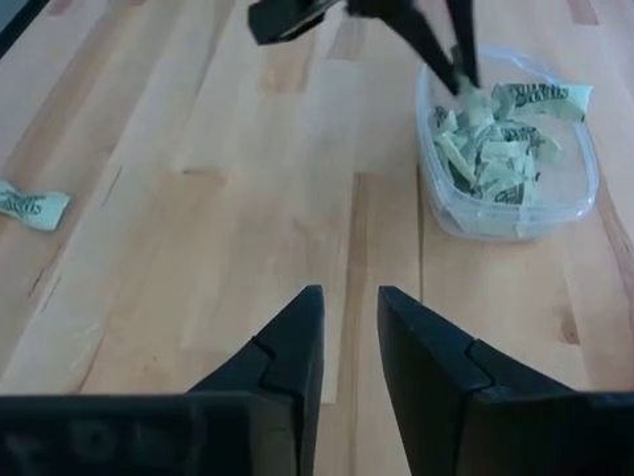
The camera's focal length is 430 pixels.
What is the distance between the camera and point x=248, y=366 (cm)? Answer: 6.7 cm
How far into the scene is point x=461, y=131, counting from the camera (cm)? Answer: 26.3 cm
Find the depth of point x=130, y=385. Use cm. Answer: 22.2 cm
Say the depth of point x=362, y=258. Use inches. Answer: 10.3 in
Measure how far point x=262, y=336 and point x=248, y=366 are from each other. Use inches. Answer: 0.4 in
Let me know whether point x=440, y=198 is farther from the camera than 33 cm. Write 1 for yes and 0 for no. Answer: 0
